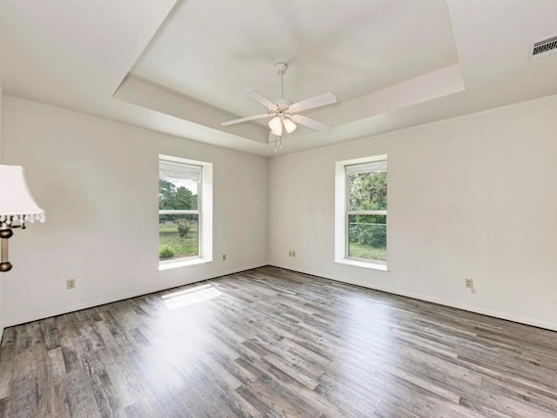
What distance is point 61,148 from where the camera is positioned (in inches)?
122

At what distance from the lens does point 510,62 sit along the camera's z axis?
2.08m

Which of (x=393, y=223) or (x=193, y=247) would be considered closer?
(x=393, y=223)

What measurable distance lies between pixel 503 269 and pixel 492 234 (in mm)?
408

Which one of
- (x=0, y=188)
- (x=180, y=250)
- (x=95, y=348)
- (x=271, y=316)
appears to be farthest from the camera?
(x=180, y=250)

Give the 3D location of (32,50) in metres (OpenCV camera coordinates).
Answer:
(-1.91, -1.24, 2.08)

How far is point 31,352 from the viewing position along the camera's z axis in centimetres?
228

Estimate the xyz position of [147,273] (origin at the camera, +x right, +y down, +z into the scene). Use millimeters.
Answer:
(-1892, 939, 3814)

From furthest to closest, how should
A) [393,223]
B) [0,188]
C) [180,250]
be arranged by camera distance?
[180,250] > [393,223] > [0,188]

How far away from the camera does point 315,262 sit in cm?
481

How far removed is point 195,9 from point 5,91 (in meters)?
2.32

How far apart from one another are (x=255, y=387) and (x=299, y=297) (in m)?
1.87

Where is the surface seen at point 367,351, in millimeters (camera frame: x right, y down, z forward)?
(789, 1258, 2260)

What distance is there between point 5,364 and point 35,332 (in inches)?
23.8

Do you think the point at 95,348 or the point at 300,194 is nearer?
the point at 95,348

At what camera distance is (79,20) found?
5.76 ft

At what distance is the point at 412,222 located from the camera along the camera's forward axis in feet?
11.9

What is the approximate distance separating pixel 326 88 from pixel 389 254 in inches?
98.4

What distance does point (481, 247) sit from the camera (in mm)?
3050

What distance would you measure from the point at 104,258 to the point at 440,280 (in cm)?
439

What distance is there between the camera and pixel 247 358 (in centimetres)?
218

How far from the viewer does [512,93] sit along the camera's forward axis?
8.51 feet

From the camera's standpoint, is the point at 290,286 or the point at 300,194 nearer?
the point at 290,286
